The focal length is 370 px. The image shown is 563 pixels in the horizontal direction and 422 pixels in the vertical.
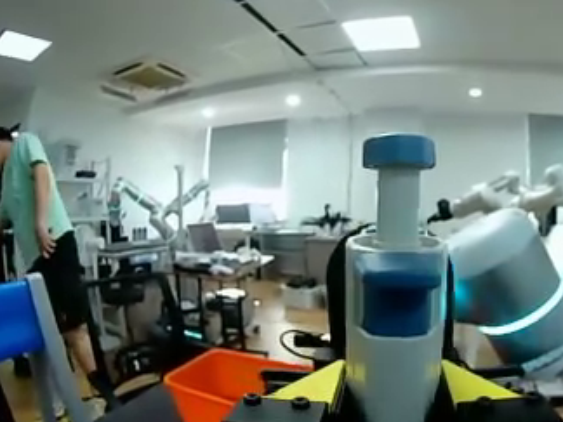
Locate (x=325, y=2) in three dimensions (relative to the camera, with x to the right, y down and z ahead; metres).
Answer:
(0.235, -1.572, 2.468)

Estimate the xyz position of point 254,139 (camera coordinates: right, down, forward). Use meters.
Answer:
(-0.473, -1.155, 6.013)

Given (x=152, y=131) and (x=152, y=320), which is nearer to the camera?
(x=152, y=320)

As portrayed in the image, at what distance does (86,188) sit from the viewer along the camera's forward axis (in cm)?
455.5

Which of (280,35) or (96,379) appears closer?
(96,379)

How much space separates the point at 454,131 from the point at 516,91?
1259 mm

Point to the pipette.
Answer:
(393,365)

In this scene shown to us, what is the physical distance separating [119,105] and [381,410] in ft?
18.516

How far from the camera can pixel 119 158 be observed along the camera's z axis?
16.591ft

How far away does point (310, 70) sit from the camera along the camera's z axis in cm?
391.0

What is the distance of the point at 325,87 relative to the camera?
4208mm

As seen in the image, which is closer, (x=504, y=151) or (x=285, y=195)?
(x=504, y=151)

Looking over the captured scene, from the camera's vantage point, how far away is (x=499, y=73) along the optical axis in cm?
313.8

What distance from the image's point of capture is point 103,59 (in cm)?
334.9

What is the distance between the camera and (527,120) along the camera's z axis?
4.272 meters

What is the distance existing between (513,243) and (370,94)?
445.6 cm

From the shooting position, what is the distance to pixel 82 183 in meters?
4.489

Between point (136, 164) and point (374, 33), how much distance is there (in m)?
3.991
